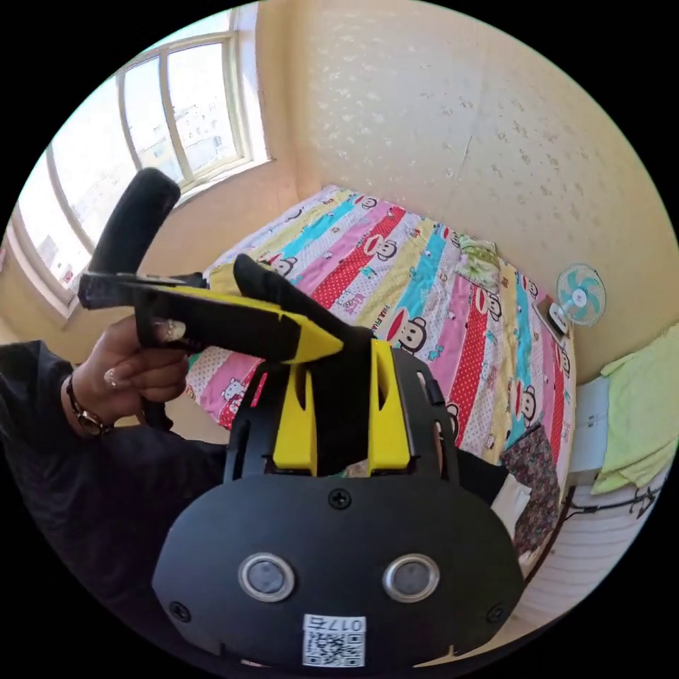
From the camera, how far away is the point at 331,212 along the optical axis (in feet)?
3.54

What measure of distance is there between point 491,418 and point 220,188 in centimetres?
188.1

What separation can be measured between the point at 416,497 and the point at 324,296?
78.0 centimetres

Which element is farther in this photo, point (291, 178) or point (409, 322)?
point (291, 178)

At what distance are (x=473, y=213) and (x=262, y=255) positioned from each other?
1.30 meters

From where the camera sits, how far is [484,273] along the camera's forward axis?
2.815ft

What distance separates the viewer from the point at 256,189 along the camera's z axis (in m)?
1.14

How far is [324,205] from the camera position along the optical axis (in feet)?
3.65

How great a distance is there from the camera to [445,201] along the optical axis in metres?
0.97

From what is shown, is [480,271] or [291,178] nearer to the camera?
[480,271]

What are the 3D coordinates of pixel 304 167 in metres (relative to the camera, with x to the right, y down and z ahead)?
(-0.276, -1.479, 1.248)

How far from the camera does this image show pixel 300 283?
2.644ft

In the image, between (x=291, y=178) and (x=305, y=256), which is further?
(x=291, y=178)

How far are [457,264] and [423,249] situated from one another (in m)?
0.21

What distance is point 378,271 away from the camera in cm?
85.6

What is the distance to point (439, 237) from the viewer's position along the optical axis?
3.352 ft

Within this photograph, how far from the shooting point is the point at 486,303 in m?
0.82

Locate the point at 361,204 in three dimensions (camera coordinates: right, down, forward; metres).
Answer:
(0.160, -0.953, 1.137)

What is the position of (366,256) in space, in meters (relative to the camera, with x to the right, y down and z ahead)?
(0.139, -0.430, 0.899)

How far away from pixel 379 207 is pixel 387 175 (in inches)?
10.23

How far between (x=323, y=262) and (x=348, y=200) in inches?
27.43
